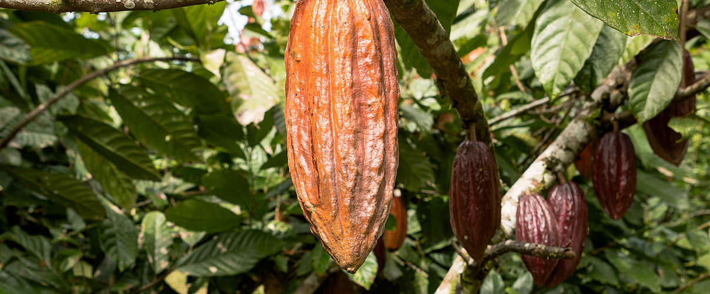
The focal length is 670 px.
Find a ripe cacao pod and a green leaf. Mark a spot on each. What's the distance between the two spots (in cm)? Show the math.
Ripe cacao pod: pixel (474, 197), depth ≈ 91.4 cm
Green leaf: pixel (230, 254), depth ≈ 136.0 cm
Gap in the image plane ≈ 44.1 cm
Depth gap = 136.0 - 91.4 = 44.6 cm
Distance = √(gap in the image plane² + depth gap²) = √(44.1² + 44.6²) = 62.7 cm
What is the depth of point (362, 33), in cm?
61.4
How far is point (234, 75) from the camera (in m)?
1.134
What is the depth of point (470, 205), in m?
0.913
